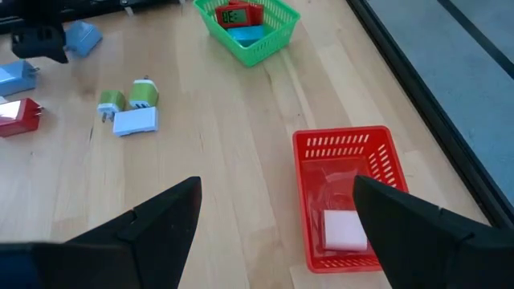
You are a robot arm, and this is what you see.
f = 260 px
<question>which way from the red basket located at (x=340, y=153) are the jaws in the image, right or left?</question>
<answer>Left</answer>
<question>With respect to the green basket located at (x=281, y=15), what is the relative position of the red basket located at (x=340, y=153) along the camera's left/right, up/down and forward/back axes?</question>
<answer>Right by 6.8 centimetres, down by 22.8 centimetres and back by 9.2 centimetres</answer>
